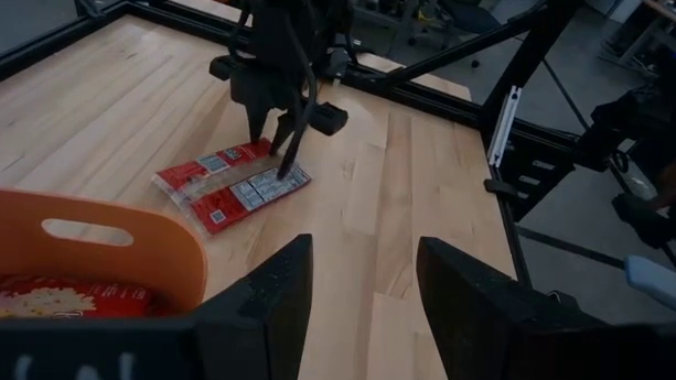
<question>Which is nearer in depth, point 23,290 or point 451,38?</question>
<answer>Point 23,290.</answer>
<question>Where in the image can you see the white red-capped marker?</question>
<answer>This image doesn't seem to have a white red-capped marker in it.</answer>
